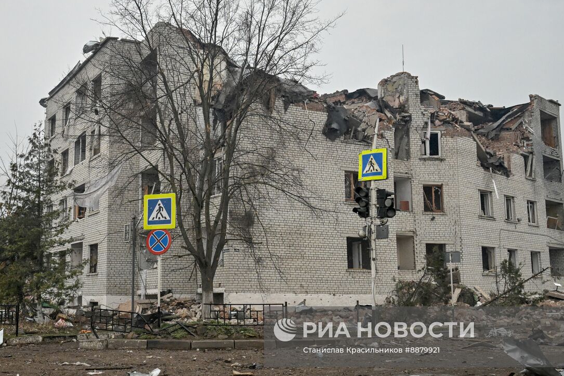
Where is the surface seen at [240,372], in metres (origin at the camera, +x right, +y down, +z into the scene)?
(-0.68, 3.05, 10.79)

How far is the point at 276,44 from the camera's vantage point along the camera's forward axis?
818 inches

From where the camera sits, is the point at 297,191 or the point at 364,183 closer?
the point at 297,191

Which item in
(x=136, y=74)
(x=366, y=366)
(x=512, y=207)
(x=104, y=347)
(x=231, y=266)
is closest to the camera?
(x=366, y=366)

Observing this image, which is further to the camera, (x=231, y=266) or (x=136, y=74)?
(x=231, y=266)

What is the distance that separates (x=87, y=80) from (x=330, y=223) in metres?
11.5

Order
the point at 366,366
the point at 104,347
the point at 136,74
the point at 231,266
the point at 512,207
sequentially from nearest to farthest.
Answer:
1. the point at 366,366
2. the point at 104,347
3. the point at 136,74
4. the point at 231,266
5. the point at 512,207

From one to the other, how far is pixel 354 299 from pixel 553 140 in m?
17.6

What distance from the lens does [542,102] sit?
36.6 m

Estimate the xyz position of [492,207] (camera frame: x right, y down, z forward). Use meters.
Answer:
(10.37, 0.95, 32.32)

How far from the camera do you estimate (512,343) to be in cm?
941

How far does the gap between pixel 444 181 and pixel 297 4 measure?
13.2 metres

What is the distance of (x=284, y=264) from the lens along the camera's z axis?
26.3 metres

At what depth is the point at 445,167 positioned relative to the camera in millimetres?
30762

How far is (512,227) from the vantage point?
33.2 metres

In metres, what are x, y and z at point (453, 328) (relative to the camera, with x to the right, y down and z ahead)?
(4.00, 3.29, 15.32)

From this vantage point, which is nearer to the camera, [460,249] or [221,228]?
[221,228]

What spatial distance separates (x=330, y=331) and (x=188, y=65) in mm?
12407

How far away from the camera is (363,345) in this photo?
15.3 m

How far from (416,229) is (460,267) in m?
2.59

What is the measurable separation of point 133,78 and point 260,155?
4833mm

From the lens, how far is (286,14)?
2095 centimetres

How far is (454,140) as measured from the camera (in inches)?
1221
